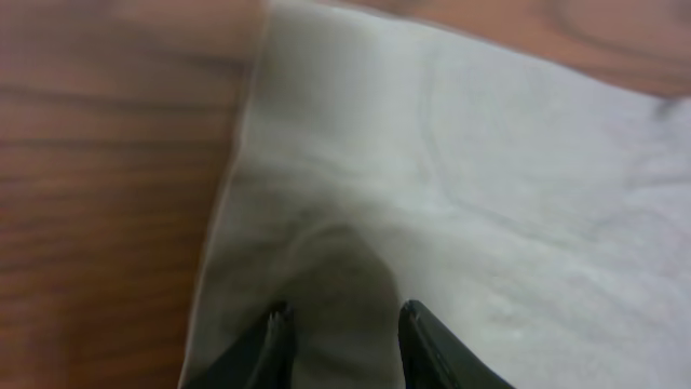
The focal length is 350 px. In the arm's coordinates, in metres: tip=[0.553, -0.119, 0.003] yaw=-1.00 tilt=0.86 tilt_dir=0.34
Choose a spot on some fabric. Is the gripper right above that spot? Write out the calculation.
Fabric: at (459, 178)
Going straight down, the gripper lands at: (336, 320)
Error right in the image ~ 0.045 m
Error up in the image ~ 0.050 m
Image right, in the arm's axes = (cos(yaw), sin(yaw)) = (cos(-1.00), sin(-1.00)) = (0.540, -0.841)
Image up, in the arm's axes = (-sin(yaw), cos(yaw)) = (0.841, 0.540)
Move = error right * image right + error up * image up = 0.045 * (0.540, -0.841) + 0.050 * (0.841, 0.540) = (0.066, -0.011) m
Goal = tip + move = (0.553, -0.119) + (0.066, -0.011) = (0.619, -0.130) m
Length of the move = sqrt(0.066**2 + (-0.011)**2) = 0.067 m
Lined up (within 0.02 m)? 0.067 >= 0.02, so no
